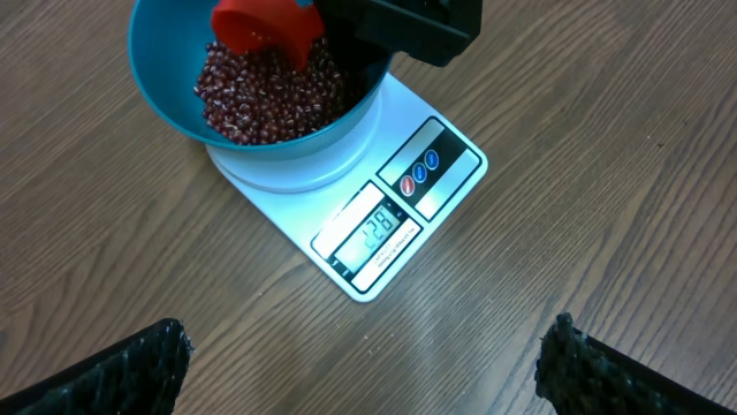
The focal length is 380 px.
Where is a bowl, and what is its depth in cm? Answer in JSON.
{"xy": [169, 30], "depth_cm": 25.6}
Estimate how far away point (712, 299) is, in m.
0.28
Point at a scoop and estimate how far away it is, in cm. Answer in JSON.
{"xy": [255, 23], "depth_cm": 24.3}
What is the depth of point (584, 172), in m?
0.31
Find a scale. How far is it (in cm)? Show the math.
Pixel: (359, 200)
Endpoints: (283, 231), (414, 93)
Size in pixels = √((414 - 283)² + (231 - 93)²) = 190 px
Physical size ≈ 15.0 cm
Distance = focal length × physical size / size in pixels = 380 × 15.0 / 190 = 30.0 cm
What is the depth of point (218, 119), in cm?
26.9
